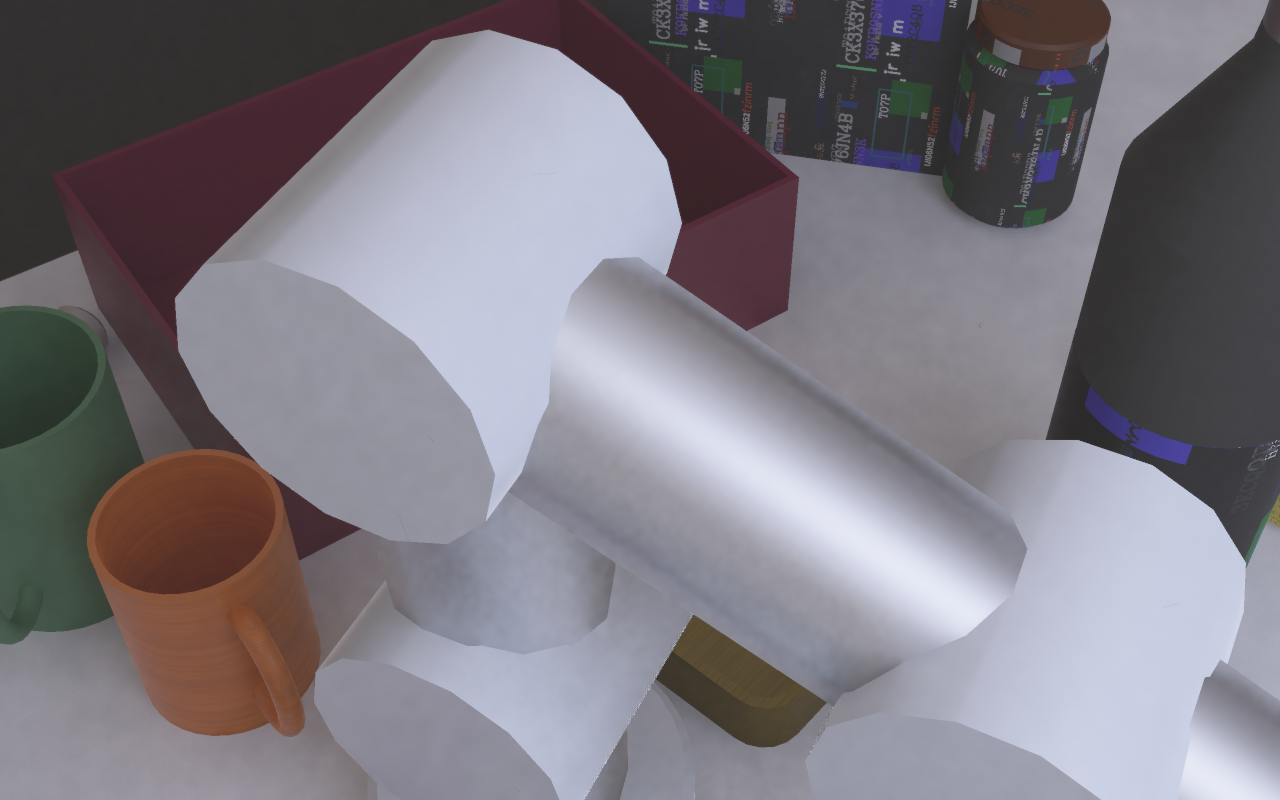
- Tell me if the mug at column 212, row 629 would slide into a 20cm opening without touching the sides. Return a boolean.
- True
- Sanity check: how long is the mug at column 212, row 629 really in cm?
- Estimated 11.6cm.
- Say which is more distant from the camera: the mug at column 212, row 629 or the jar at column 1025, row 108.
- The jar, by depth.
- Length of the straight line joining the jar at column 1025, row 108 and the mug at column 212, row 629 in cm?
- 46.5cm or so.
